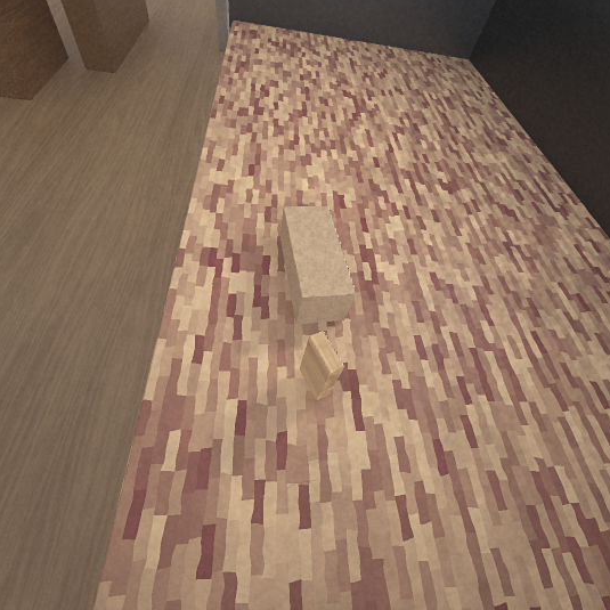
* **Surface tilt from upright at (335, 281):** 90 deg
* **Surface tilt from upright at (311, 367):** 0 deg
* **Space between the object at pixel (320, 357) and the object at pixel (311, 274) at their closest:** 5 centimeters
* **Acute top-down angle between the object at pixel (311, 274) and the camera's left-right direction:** 80 deg
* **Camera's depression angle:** 56 deg
